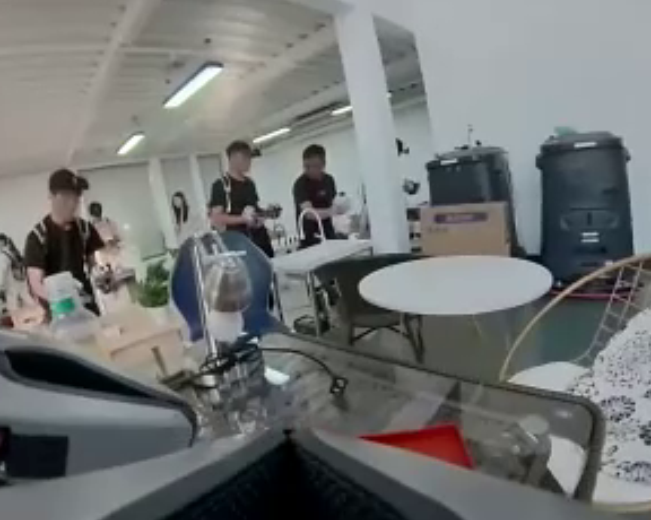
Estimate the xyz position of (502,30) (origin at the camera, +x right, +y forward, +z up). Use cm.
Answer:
(151.5, 242.5, 191.7)

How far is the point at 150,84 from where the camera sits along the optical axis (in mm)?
3440

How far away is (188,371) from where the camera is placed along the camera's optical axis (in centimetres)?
55.5

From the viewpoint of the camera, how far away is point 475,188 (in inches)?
93.34

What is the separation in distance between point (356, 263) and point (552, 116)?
7.633 ft

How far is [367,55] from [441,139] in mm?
1073

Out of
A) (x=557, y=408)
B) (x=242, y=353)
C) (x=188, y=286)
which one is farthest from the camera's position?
(x=188, y=286)

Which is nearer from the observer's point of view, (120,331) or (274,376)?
(274,376)

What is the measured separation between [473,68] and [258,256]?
263.6 centimetres

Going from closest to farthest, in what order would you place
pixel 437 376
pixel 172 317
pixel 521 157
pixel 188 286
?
pixel 437 376
pixel 188 286
pixel 172 317
pixel 521 157

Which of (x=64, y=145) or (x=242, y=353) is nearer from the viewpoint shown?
(x=242, y=353)

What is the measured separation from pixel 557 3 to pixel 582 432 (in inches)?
126.60

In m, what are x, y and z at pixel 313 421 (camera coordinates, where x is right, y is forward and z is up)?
(-0.014, 0.430, -0.216)

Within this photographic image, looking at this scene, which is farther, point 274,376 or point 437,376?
point 274,376

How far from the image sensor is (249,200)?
9.129 ft

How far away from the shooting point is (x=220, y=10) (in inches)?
95.18

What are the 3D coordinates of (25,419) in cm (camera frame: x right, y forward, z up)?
(-9.5, 8.0, -5.1)

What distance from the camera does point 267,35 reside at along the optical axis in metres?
3.084

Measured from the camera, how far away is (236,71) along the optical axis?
383.3 cm

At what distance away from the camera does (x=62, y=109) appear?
10.634ft

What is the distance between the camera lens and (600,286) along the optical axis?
1.976 metres

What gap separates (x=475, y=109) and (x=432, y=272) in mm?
2499

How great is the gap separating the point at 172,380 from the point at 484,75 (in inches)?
127.36
